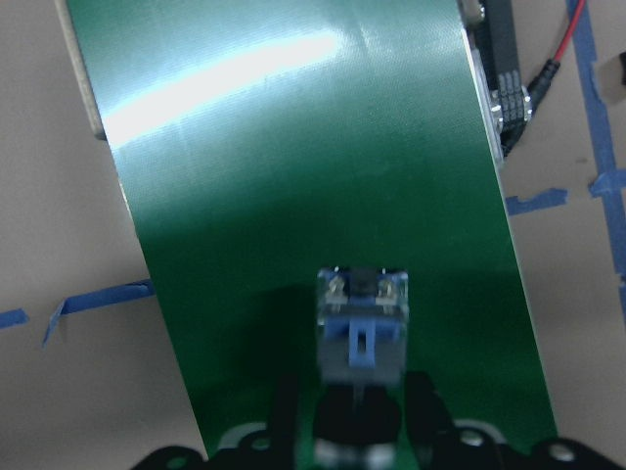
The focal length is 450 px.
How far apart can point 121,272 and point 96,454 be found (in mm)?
123

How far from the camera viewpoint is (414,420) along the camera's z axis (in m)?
0.139

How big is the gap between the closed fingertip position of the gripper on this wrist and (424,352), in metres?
0.041

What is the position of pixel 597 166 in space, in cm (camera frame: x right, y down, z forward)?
(14.8, -3.7, 23.8)

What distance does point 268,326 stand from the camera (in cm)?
18.9

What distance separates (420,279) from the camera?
7.10 inches

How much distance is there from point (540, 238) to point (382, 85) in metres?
0.134

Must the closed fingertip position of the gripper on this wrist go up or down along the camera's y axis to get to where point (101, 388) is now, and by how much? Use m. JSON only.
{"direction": "down", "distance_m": 0.038}

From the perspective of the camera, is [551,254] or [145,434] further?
[145,434]

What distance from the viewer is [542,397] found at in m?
0.181

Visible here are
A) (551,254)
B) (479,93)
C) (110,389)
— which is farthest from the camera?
(110,389)

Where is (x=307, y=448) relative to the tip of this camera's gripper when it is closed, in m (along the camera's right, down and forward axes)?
(-0.016, 0.032, 0.030)

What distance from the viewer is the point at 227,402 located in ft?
0.642

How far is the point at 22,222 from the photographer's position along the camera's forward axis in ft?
0.914

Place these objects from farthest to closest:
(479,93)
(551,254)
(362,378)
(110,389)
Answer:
1. (110,389)
2. (551,254)
3. (479,93)
4. (362,378)

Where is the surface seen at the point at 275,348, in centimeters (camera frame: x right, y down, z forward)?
(-1.7, 4.7, 19.0)

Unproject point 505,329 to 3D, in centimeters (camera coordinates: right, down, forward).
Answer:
(7.5, 3.7, 17.9)

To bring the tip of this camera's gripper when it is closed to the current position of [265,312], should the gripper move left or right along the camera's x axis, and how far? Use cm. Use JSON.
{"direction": "left", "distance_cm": 3.3}

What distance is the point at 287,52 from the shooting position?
17.5cm

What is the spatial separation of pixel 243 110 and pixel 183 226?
0.053 m

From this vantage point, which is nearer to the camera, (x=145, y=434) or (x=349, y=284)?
(x=349, y=284)

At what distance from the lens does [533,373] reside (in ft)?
0.590

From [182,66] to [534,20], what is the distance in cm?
17.9

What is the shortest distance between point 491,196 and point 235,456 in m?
0.128

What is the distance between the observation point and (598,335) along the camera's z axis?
24.9 centimetres

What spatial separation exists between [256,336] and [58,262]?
0.535ft

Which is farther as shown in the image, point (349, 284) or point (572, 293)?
point (572, 293)
